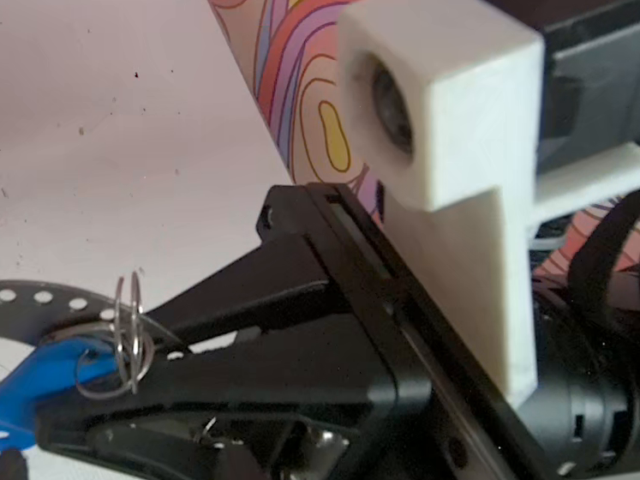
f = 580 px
The z-distance from the camera to the point at (x=623, y=445) is 20cm.
The z-distance from the camera to the point at (x=175, y=27) is 68cm.
The z-distance from the camera to the point at (x=508, y=241) is 13cm.
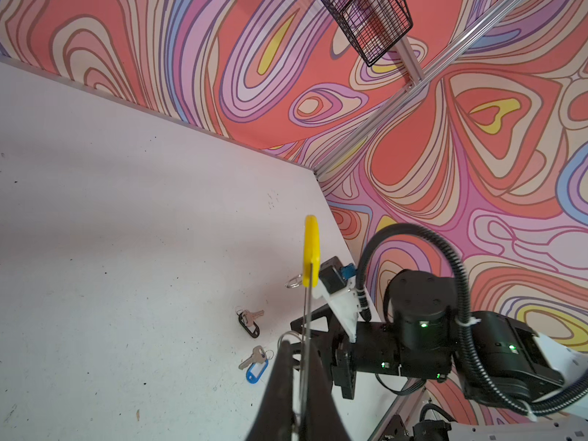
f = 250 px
The z-distance from the camera to the point at (x=571, y=64) is 57cm.
The z-distance from the camera to the point at (x=376, y=126) is 88cm.
The z-distance from the camera to the point at (x=498, y=55) is 67cm.
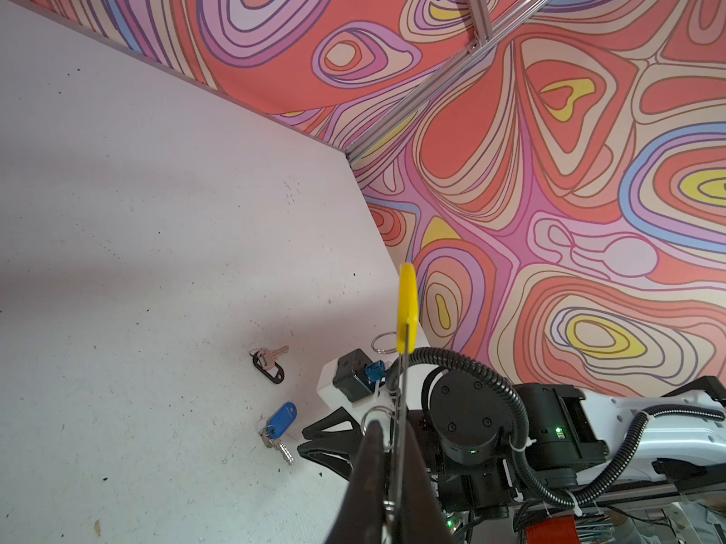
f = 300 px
The z-distance from the camera to the point at (x=567, y=287) is 68cm.
The z-distance from the camera to the point at (x=596, y=70) is 62cm.
The z-distance from the camera to the point at (x=213, y=195) is 45cm.
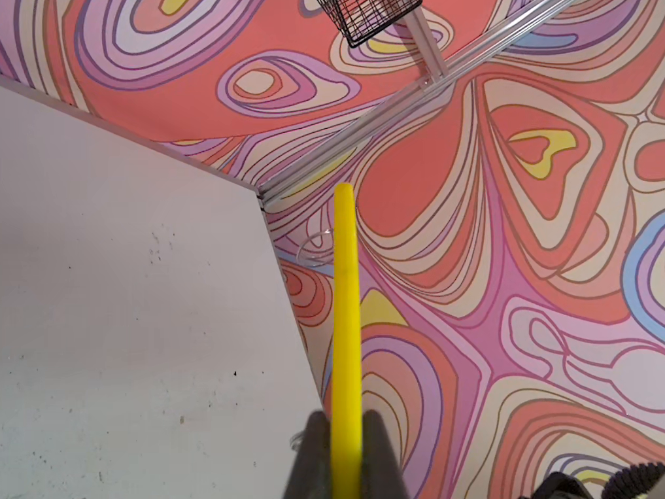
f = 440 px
The z-distance from the camera to the point at (x=20, y=271) is 44cm.
The z-distance from the camera to the point at (x=621, y=397) is 67cm.
The z-distance from the camera to the point at (x=176, y=461) is 51cm.
